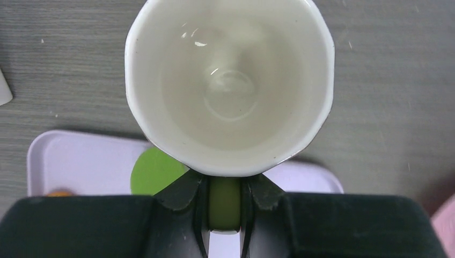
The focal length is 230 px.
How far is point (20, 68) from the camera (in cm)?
22.6
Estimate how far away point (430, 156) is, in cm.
20.1
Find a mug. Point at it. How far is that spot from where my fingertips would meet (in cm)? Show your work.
Where the fingertips would meet: at (223, 158), depth ≈ 14.9 cm
Mug: at (229, 59), depth ≈ 11.6 cm
Forward = object depth - fingertip depth = 11.6 - 14.9 = -3.3 cm
Right of the fingertips ≈ 0.4 cm
Down from the fingertips ≈ -5.3 cm
Total distance = sqrt(forward^2 + right^2 + down^2) = sqrt((-3.3)^2 + 0.4^2 + (-5.3)^2) = 6.3 cm
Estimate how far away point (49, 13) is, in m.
0.214
